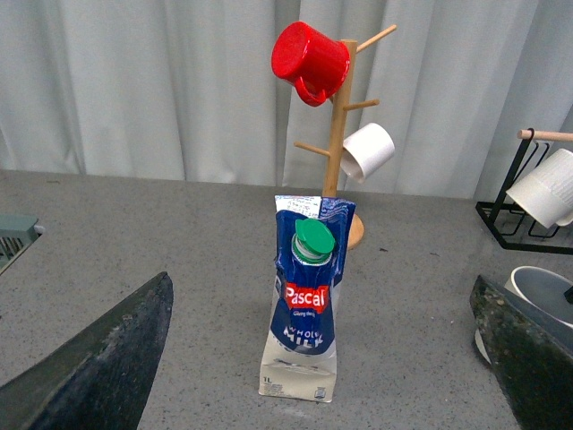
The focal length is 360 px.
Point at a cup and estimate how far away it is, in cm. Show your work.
Pixel: (313, 62)
Edge pixels: (274, 46), (342, 82)
Span in pixels = √((342 - 274)² + (82 - 46)²) = 77 px
True span ≈ 9.3 cm
Depth = focal length × true span / span in pixels = 360 × 9.3 / 77 = 43.5 cm
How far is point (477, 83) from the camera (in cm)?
59.9
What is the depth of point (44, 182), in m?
0.68
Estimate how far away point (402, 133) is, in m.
0.65
